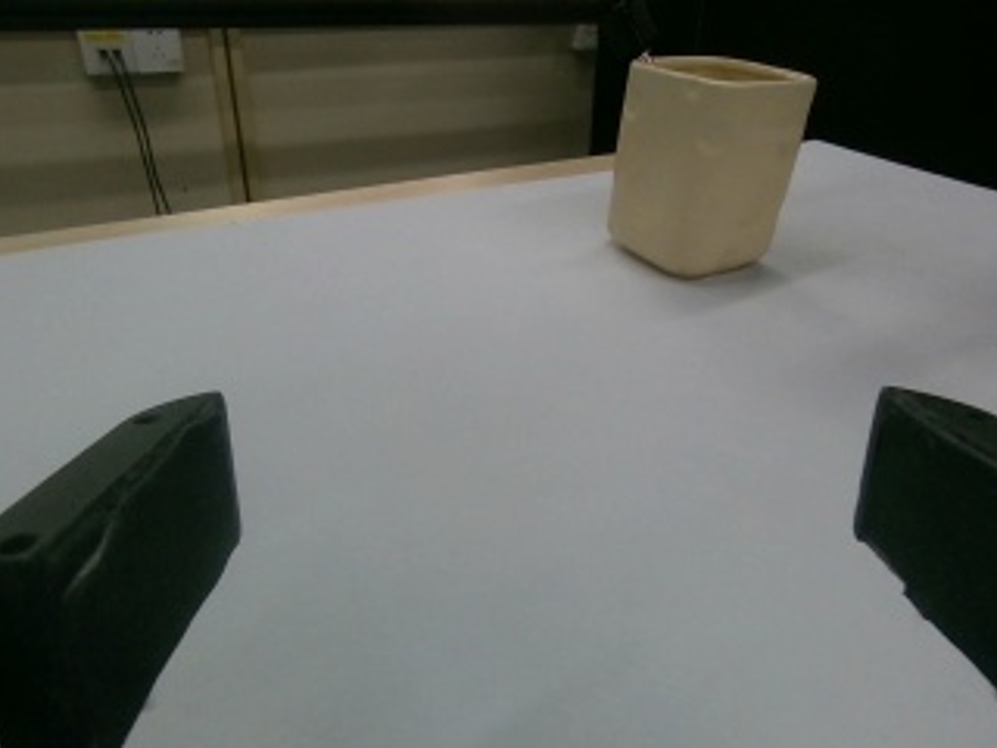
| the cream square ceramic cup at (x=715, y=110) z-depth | 33.9 cm |
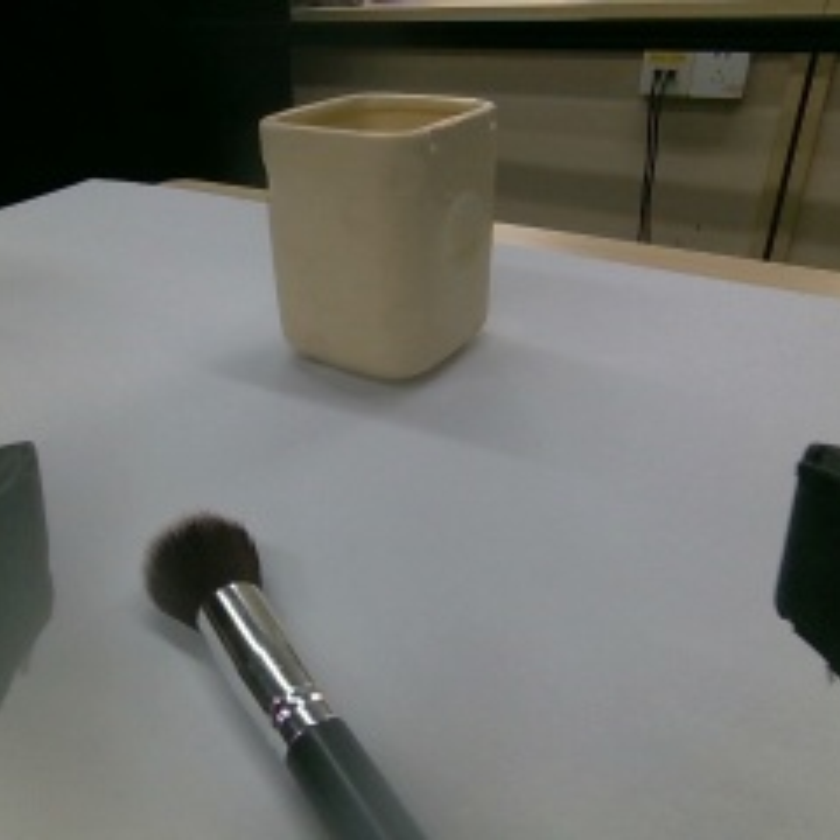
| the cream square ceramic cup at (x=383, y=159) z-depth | 28.3 cm |
